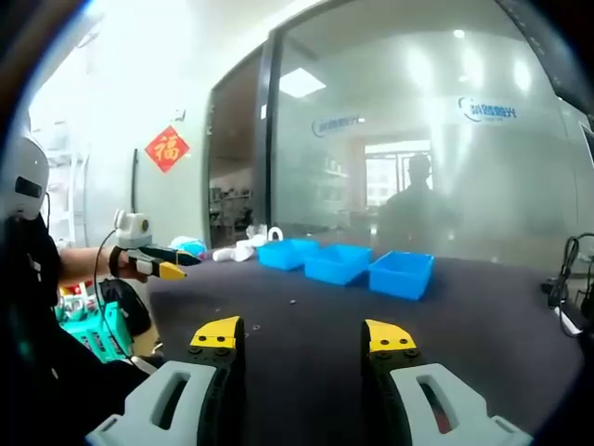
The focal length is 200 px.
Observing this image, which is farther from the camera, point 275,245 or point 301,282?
point 275,245

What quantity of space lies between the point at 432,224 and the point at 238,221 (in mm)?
1361

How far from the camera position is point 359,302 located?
0.317 meters

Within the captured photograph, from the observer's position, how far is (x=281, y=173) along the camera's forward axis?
100.1 cm

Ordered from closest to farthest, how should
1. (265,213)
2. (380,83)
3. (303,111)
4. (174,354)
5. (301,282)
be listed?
(174,354), (301,282), (380,83), (303,111), (265,213)

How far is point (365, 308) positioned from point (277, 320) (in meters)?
0.142

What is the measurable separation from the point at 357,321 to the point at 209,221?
1.768m

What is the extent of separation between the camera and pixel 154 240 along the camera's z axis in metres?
1.353

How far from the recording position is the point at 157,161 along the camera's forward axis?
128.6 centimetres

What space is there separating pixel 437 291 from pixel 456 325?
126mm

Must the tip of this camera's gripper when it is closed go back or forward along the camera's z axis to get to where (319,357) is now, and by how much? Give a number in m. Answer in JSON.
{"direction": "forward", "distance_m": 0.065}

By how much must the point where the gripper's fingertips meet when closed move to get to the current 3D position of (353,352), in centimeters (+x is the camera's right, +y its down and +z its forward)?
(4.4, 9.1, 6.8)

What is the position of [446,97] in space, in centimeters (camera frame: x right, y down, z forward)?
(47.9, -45.2, 42.6)

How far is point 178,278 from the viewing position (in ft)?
0.877

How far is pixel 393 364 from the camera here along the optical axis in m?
0.062

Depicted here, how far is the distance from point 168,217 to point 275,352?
5.689 feet

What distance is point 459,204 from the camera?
0.491 m

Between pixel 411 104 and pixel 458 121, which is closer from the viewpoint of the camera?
pixel 458 121

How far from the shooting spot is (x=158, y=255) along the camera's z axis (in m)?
0.311

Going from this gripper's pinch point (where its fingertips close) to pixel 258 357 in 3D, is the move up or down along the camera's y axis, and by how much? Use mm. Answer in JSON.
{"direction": "down", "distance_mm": 96}

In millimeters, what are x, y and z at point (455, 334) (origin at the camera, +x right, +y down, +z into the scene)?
(202, 143, 182)

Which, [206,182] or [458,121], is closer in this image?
[458,121]

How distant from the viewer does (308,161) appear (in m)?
0.873

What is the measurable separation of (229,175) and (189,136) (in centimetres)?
63.7

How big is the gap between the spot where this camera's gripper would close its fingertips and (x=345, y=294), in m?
0.245

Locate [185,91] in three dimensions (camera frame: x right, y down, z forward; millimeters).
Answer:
(-1198, -1358, 1301)

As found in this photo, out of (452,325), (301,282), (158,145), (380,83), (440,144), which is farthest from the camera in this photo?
(158,145)
